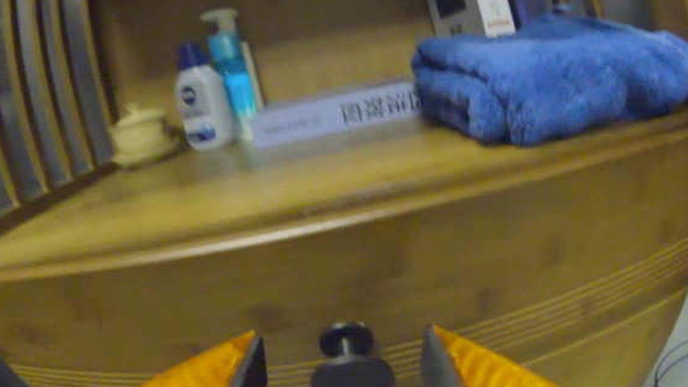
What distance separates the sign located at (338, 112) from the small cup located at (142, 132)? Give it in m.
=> ~0.232 m
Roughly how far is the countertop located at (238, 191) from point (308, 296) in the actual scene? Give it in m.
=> ~0.082 m
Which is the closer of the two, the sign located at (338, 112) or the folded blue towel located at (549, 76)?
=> The folded blue towel is closer.
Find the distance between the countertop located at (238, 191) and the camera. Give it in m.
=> The camera is 0.223 m from the countertop located at (238, 191).
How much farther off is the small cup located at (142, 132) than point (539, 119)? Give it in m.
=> The gap is 0.235 m.
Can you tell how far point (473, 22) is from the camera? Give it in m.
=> That's 0.345 m.
